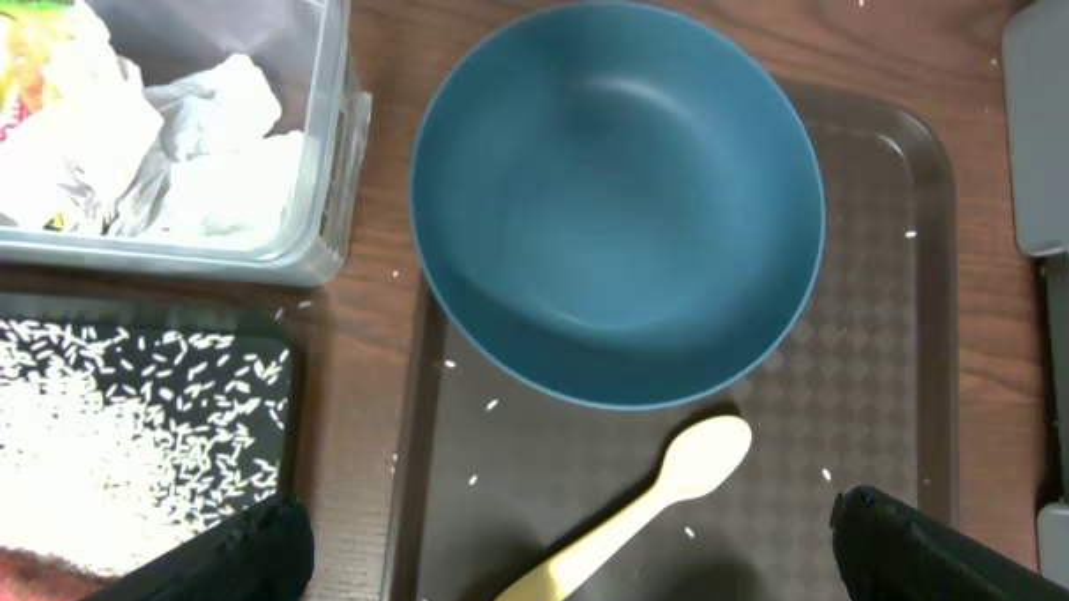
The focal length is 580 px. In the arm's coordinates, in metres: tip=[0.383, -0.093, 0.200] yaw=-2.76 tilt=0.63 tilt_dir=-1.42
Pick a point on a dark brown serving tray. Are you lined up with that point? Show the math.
Dark brown serving tray: pixel (519, 469)
Spot straight below the gripper: (499, 445)
Offset right in the picture ≈ 0.010 m
Offset up in the picture ≈ -0.012 m
Picture right, in the arm's axes = (cos(yaw), sin(yaw)) = (cos(-2.76), sin(-2.76)) = (-0.928, -0.372)
Picture up, in the arm's axes = (-sin(yaw), cos(yaw)) = (0.372, -0.928)
Move = offset right × picture right + offset up × picture up = 0.010 × (-0.928, -0.372) + (-0.012) × (0.372, -0.928) = (-0.014, 0.007) m
Goal = tip + move = (0.383, -0.093) + (-0.014, 0.007) = (0.369, -0.086) m
Distance to move = √((-0.014)² + 0.007²) = 0.016 m
Lined up (within 0.02 m)? 0.016 < 0.02, so yes
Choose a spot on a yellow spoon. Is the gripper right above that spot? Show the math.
Yellow spoon: pixel (708, 450)
Spot straight below the gripper: (499, 445)
Offset right in the picture ≈ 0.109 m
Offset up in the picture ≈ -0.002 m
Picture right, in the arm's axes = (cos(yaw), sin(yaw)) = (cos(-2.76), sin(-2.76)) = (-0.928, -0.372)
Picture up, in the arm's axes = (-sin(yaw), cos(yaw)) = (0.372, -0.928)
Move = offset right × picture right + offset up × picture up = 0.109 × (-0.928, -0.372) + (-0.002) × (0.372, -0.928) = (-0.102, -0.039) m
Goal = tip + move = (0.383, -0.093) + (-0.102, -0.039) = (0.281, -0.132) m
Distance to move = √((-0.102)² + (-0.039)²) = 0.109 m
Lined up (within 0.02 m)? 0.109 ≥ 0.02, so no
